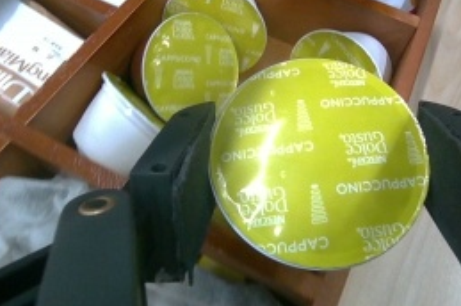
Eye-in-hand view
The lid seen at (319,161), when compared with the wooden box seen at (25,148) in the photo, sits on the right.
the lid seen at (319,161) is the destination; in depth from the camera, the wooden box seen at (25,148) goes closer
